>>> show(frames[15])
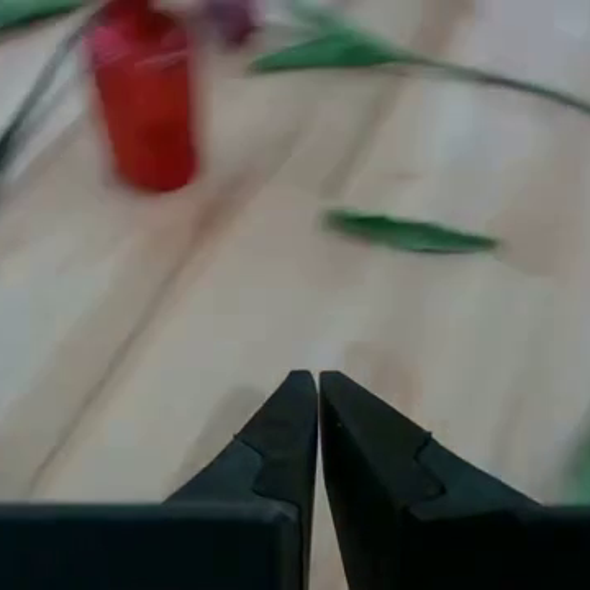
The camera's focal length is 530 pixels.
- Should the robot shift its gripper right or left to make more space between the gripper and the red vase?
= right
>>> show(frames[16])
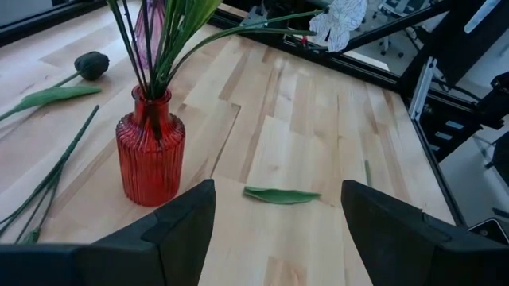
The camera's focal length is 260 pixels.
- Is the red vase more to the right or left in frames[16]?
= left
